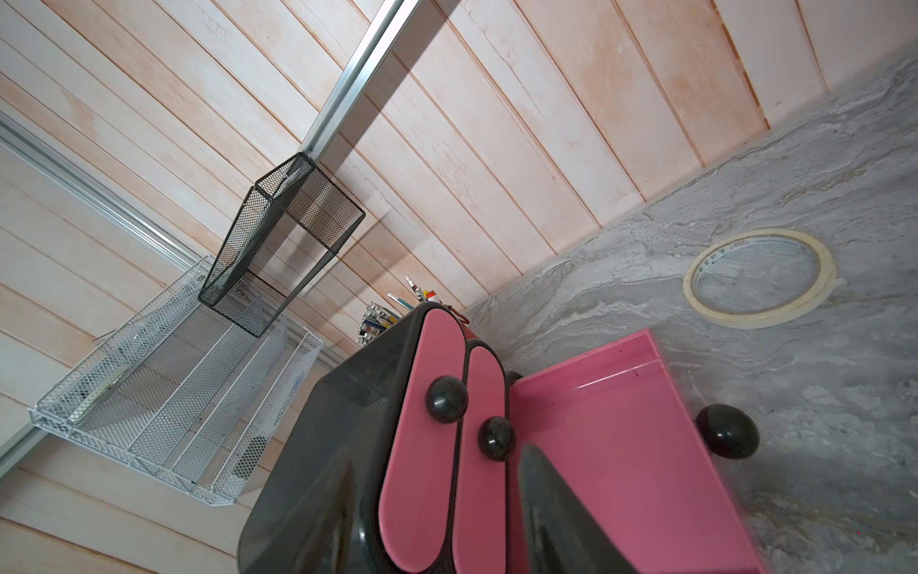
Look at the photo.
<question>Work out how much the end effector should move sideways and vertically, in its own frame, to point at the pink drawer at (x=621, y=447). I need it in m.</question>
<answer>It's 0.149 meters right and 0.144 meters down.</answer>
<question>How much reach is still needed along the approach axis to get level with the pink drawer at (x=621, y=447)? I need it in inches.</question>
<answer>About 4.7 inches along the axis.</answer>
